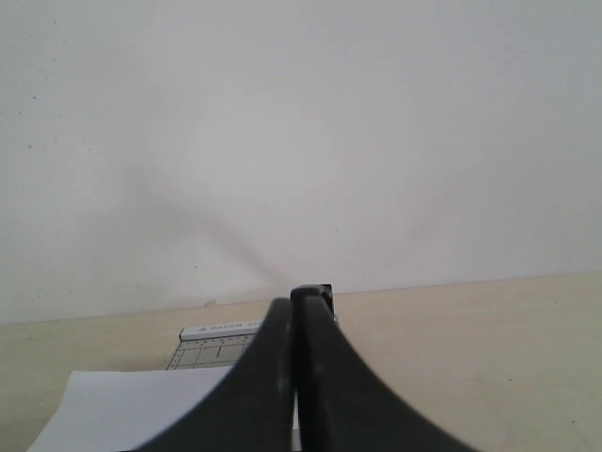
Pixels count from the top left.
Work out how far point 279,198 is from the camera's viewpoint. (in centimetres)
I'd say 65.2 centimetres.
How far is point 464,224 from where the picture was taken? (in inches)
Looks like 25.4 inches.
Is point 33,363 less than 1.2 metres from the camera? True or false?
true
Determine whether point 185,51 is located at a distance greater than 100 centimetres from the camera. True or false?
false
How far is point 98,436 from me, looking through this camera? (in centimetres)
I'd estimate 41.3 centimetres.
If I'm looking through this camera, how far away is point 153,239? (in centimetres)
Its depth is about 68.8 centimetres.
